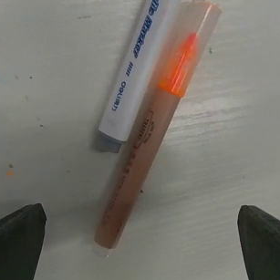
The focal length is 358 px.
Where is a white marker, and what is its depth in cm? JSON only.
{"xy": [143, 49], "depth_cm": 14.0}
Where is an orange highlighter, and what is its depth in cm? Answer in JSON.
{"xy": [152, 128], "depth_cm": 15.3}
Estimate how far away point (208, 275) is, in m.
0.206
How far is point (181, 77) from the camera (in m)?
0.149
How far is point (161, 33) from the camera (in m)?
0.139
